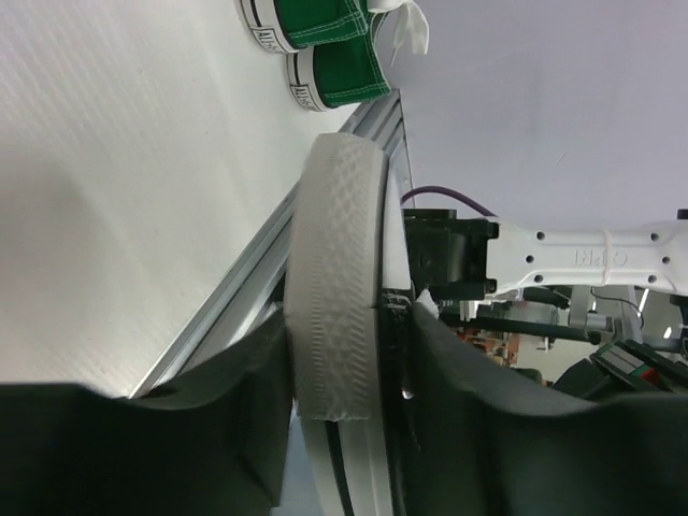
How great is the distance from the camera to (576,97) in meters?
0.530

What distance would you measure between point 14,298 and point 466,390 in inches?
7.05

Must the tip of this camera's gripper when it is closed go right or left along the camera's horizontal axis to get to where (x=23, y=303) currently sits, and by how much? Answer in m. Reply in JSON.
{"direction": "left", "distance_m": 0.133}

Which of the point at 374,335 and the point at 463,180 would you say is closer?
the point at 374,335

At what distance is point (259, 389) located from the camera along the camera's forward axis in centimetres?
8.0

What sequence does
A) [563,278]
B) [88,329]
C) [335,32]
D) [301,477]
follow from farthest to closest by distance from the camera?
[301,477]
[563,278]
[335,32]
[88,329]

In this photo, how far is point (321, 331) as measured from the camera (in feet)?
0.379

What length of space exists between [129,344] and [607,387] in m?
0.223

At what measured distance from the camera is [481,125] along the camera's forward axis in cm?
60.3

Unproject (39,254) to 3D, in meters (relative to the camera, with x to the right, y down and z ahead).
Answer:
(-0.128, -0.002, 0.172)

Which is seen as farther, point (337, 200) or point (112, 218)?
point (112, 218)

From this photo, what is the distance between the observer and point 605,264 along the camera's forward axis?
0.348 meters

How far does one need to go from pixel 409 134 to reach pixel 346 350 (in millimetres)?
590

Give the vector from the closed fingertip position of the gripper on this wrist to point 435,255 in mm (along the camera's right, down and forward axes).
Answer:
(68, -22, 188)

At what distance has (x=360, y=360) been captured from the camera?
11.4 cm

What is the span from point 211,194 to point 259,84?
96mm

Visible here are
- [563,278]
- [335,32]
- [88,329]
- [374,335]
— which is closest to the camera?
[374,335]

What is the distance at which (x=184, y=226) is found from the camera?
246 mm

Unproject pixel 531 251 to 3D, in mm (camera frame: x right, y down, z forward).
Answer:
(150, -6, 344)

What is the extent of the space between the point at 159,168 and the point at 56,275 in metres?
0.077

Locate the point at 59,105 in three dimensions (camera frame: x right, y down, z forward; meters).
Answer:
(-0.122, -0.064, 0.175)

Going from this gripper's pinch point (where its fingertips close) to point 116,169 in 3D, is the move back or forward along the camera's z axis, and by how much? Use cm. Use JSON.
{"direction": "forward", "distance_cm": 5.2}

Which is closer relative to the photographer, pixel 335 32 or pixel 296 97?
pixel 335 32

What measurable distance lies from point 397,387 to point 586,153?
0.580 meters

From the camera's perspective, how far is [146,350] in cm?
22.8

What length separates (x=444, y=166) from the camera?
675 mm

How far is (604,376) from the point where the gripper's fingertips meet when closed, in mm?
105
